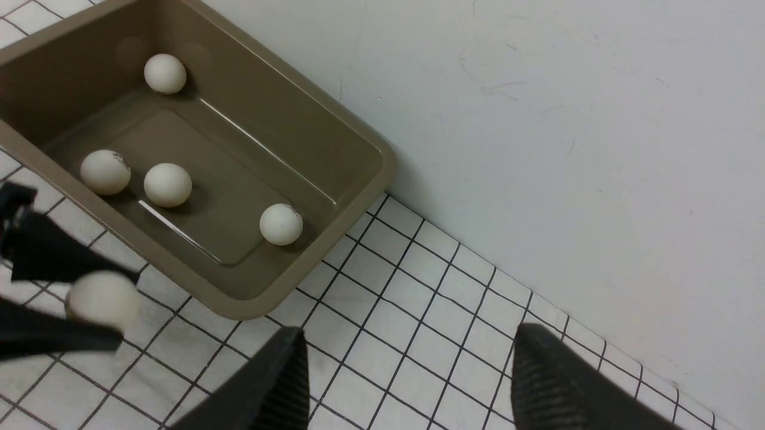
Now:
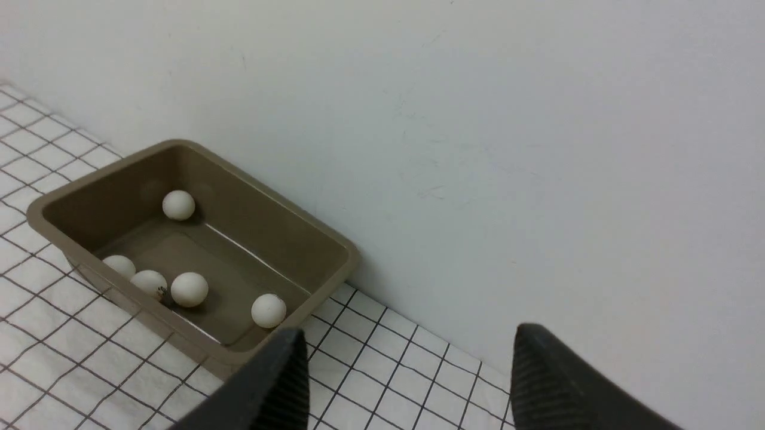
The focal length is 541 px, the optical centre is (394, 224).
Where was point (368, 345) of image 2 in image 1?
[400, 268]
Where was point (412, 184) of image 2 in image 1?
[480, 76]
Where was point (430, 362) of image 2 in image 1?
[473, 291]
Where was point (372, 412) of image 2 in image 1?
[402, 353]
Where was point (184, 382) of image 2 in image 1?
[177, 314]
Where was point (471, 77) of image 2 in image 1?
out of view
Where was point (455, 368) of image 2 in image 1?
[502, 299]
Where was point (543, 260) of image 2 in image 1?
[645, 193]
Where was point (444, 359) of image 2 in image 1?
[489, 288]
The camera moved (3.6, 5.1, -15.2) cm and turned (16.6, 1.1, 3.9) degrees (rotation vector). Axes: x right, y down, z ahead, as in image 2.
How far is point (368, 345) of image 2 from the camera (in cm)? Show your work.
Same point in image 1: (400, 268)
Lens distortion: small
With the camera's turn undone = (400, 268) rotated by (-16.6, -1.1, -3.9) degrees = (398, 434)
Parallax in y = 434 - 345 = 89 px
Pixels from centre = 434 - 224 = 210 px
Depth = (focal length · move down - pixels from centre · move ahead) / parallax = (541 · 5.1 - 210 · (-15.2)) / 89 = (2759.1 - (-3192)) / 89 = 5951.1 / 89 = 66.9 cm
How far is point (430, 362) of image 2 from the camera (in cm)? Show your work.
Same point in image 1: (473, 291)
Lens distortion: small
With the camera's turn undone = (473, 291) rotated by (-16.6, -1.1, -3.9) degrees = (479, 455)
Parallax in y = 455 - 362 = 93 px
Pixels from centre = 455 - 224 = 231 px
Depth = (focal length · move down - pixels from centre · move ahead) / parallax = (541 · 5.1 - 231 · (-15.2)) / 93 = (2759.1 - (-3511.2)) / 93 = 6270.3 / 93 = 67.4 cm
